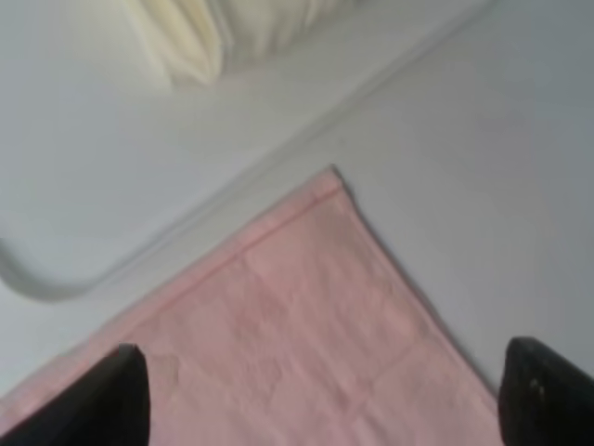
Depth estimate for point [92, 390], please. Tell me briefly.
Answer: Measured from the camera, point [92, 390] is 9.8 centimeters away.
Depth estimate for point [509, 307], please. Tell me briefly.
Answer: Measured from the camera, point [509, 307] is 38.2 centimeters away.
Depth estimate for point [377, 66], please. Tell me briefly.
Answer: Measured from the camera, point [377, 66] is 35.6 centimeters away.
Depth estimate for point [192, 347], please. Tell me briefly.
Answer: Measured from the camera, point [192, 347] is 32.1 centimeters away.
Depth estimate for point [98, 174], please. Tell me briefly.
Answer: Measured from the camera, point [98, 174] is 30.8 centimeters away.
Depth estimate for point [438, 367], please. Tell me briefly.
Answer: Measured from the camera, point [438, 367] is 36.5 centimeters away.
